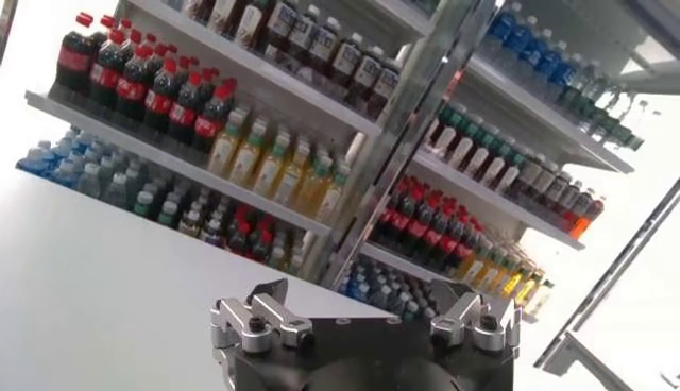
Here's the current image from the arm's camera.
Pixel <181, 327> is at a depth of 38.2 cm.
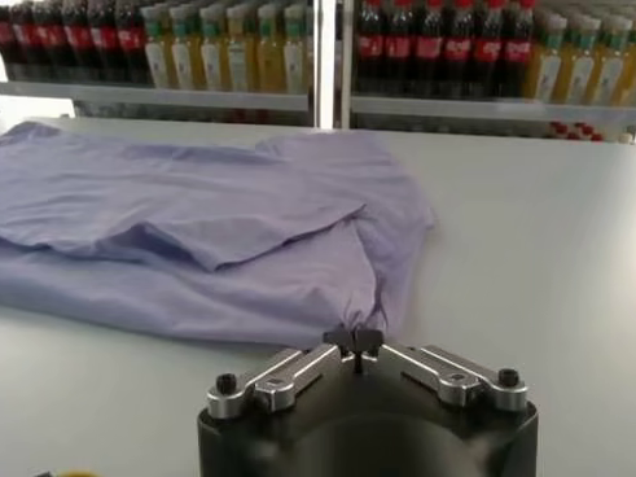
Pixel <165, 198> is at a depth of 43.9 cm.
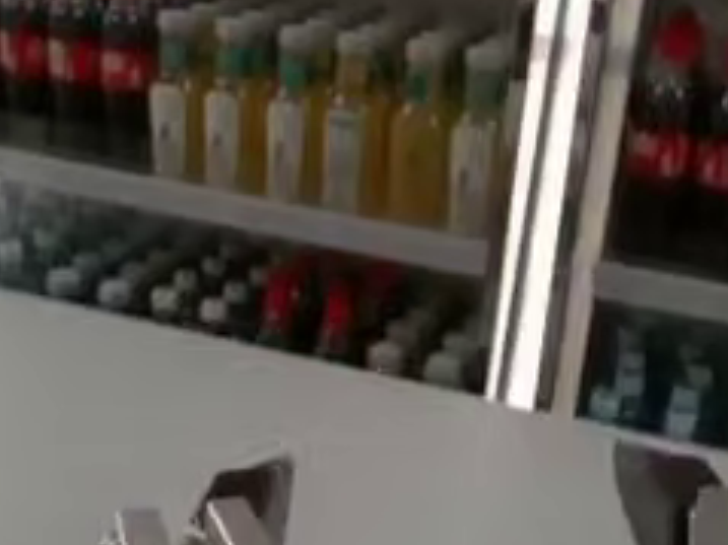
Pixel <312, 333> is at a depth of 120.6 cm.
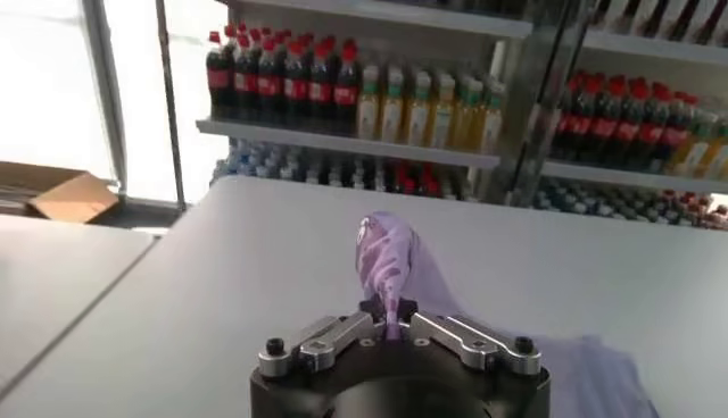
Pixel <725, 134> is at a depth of 107.2 cm.
